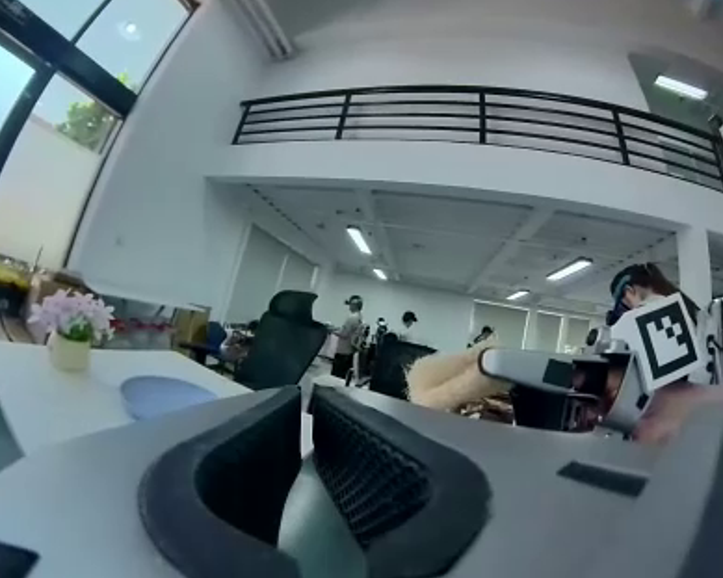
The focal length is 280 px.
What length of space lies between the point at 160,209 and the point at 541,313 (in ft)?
23.610

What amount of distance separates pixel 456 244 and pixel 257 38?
14.700ft

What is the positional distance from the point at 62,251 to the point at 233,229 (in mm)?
2257

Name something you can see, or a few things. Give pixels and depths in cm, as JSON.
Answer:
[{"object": "sponge", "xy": [452, 376], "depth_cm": 26.0}, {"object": "plate", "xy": [173, 394], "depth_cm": 60.7}]

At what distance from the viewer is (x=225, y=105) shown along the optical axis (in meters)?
2.926

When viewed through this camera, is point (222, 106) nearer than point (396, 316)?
Yes

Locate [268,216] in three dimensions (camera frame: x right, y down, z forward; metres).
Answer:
(-1.552, -1.219, 4.419)

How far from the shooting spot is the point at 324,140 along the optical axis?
2.713 metres

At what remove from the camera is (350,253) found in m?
6.076

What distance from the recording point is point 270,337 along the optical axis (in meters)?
1.489

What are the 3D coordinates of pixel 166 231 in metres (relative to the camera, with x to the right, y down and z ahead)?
(-2.167, -0.606, 2.597)

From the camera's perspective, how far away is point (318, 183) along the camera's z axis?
273.2cm

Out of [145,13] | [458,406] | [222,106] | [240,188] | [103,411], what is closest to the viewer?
[458,406]

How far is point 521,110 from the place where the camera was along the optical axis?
248.5 centimetres

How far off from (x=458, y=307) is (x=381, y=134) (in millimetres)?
4039

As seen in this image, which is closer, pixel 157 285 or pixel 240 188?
pixel 157 285

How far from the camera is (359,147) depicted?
2553mm

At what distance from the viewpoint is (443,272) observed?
5.956m
